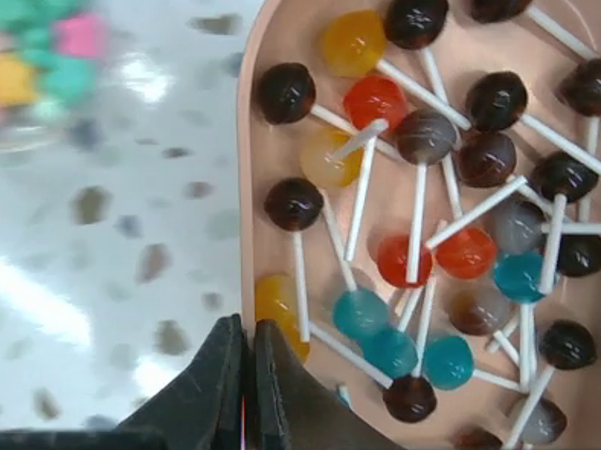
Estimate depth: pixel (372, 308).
180mm

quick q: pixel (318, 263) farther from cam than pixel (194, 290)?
no

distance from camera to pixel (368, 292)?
180mm

